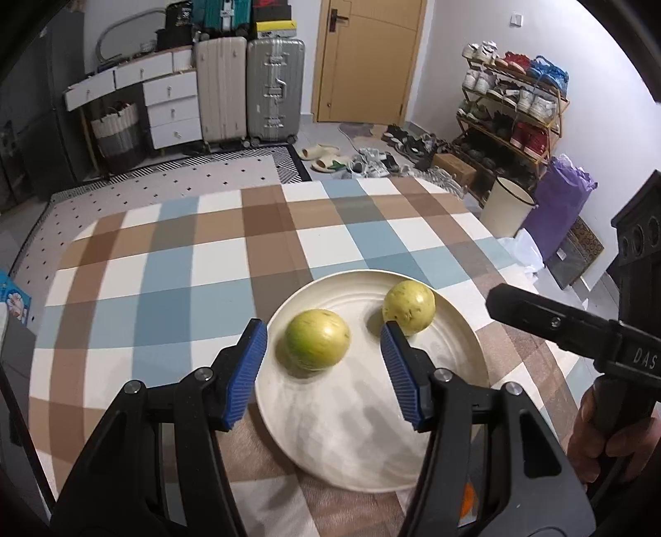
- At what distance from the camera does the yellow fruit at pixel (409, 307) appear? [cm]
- 19.1 cm.
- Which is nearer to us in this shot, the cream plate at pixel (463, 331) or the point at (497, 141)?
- The cream plate at pixel (463, 331).
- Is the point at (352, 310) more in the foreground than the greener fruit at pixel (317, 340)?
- No.
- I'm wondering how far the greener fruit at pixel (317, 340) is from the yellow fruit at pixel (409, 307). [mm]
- 78 mm.
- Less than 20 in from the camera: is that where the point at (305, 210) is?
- Yes.
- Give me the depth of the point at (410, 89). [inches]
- 72.2 in.
